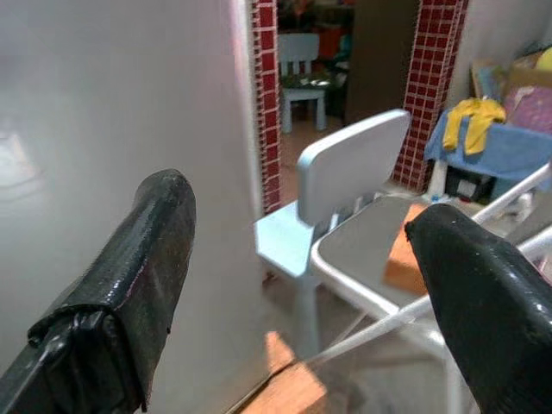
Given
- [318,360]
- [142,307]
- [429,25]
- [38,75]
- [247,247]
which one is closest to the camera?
[142,307]

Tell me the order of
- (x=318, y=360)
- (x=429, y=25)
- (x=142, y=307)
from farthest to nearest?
1. (x=429, y=25)
2. (x=318, y=360)
3. (x=142, y=307)

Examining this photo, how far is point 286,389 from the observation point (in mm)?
685

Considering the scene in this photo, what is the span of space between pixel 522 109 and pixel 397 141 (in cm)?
72.5

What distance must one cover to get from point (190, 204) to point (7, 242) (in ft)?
0.952

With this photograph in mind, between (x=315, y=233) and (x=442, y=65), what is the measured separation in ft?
3.278

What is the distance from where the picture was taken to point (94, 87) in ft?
0.981

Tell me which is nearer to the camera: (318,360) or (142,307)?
(142,307)

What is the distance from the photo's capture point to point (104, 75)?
30.1 centimetres

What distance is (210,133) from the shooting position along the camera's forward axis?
0.397m

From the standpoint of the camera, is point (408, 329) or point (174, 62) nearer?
point (174, 62)

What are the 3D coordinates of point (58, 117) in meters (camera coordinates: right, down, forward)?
(-0.182, -0.071, 0.289)

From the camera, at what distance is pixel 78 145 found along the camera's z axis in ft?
1.011

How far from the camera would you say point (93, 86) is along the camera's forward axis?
0.299 meters

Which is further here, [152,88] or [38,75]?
[152,88]

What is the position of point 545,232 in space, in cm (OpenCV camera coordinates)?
(28.9, 3.2, 37.3)

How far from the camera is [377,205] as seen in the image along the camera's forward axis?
0.856 metres

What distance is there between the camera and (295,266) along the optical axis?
0.852 meters

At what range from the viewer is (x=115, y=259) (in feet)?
0.214

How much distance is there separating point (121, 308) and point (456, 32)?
1.558 metres

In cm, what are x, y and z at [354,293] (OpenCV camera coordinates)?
(14.4, 16.7, 64.0)

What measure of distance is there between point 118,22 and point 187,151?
5.40 inches

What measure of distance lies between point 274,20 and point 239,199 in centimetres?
58.4
